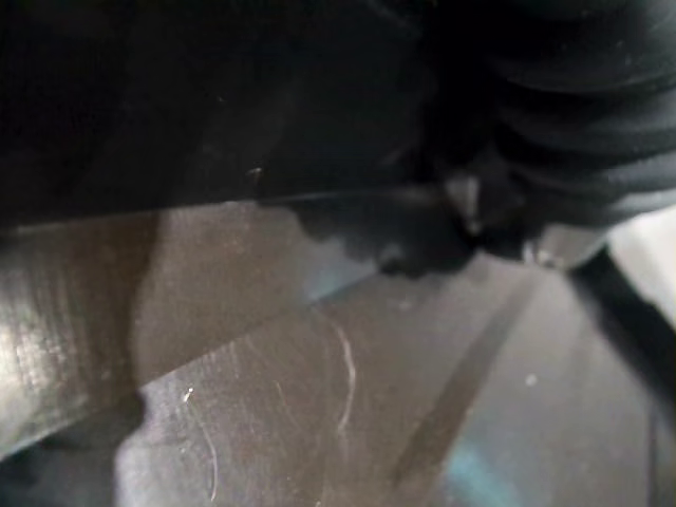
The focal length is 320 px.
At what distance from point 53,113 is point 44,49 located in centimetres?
2.1

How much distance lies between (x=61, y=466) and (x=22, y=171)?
105mm

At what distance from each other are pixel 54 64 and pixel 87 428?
5.09 inches

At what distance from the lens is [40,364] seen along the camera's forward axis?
0.375ft

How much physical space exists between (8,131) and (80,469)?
0.394 feet

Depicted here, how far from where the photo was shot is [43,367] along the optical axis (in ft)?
0.377

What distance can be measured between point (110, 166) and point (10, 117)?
1.22 inches

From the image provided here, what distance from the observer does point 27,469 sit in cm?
10.6

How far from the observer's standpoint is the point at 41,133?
11.4 centimetres

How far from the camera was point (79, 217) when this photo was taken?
0.412ft

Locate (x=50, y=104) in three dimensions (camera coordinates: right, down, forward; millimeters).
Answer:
(-105, -56, 113)

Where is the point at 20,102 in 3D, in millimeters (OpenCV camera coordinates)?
(-112, -55, 108)

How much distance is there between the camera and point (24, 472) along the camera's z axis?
0.346ft

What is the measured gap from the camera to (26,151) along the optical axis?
112mm

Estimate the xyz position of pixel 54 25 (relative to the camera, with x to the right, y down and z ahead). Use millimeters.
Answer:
(-99, -80, 106)

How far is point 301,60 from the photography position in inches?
6.61

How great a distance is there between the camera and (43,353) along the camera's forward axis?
11.5 centimetres
